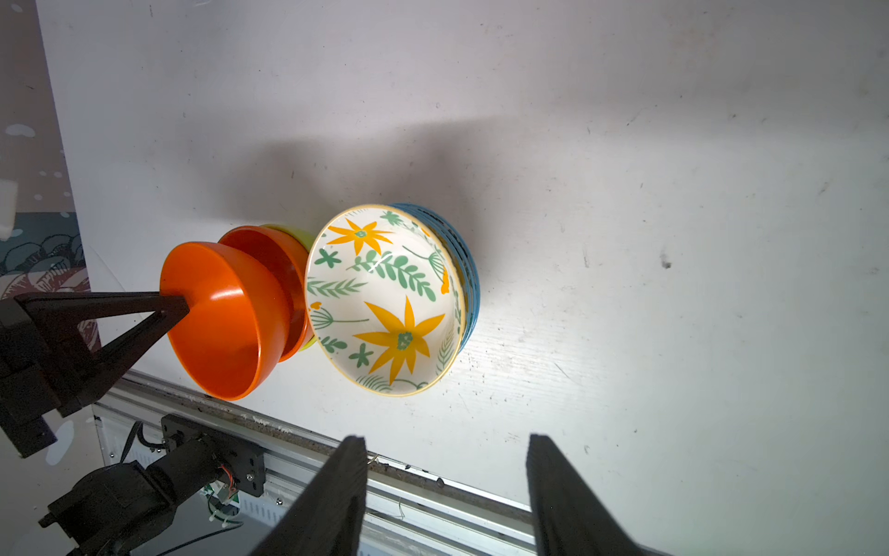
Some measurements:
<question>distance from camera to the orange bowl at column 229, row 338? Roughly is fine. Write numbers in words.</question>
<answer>Two hundred sixty-seven millimetres.</answer>
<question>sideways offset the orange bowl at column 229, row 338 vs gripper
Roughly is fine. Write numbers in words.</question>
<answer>One hundred eighty-six millimetres to the left.</answer>
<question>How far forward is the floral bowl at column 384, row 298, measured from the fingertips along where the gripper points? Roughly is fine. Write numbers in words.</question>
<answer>One hundred sixty millimetres.</answer>
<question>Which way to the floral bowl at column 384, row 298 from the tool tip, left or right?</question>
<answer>Left.</answer>
